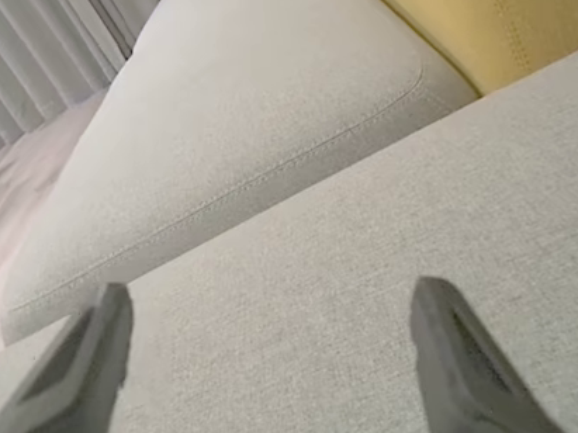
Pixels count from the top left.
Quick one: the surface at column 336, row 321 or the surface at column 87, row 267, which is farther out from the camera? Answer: the surface at column 87, row 267
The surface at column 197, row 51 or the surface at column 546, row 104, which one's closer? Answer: the surface at column 546, row 104
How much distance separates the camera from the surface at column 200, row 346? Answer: 35.8 cm
